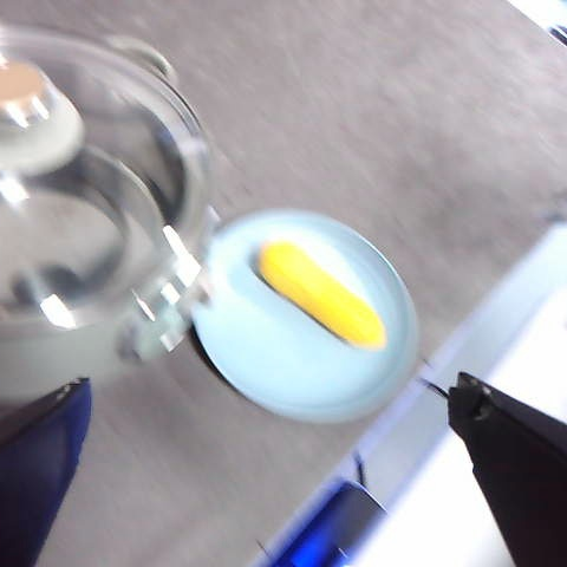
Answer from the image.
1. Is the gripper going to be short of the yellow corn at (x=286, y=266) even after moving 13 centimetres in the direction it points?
Yep
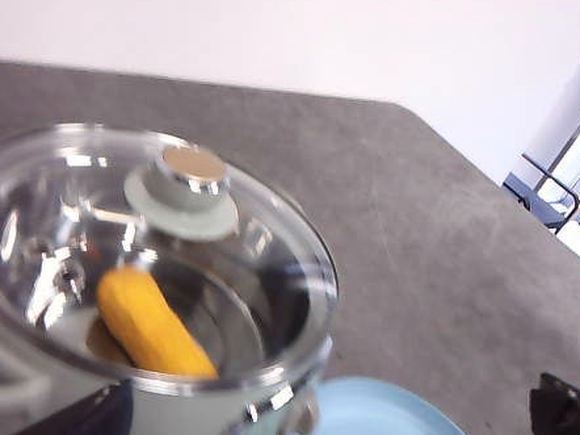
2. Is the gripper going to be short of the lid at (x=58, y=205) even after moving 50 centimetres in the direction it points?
Nope
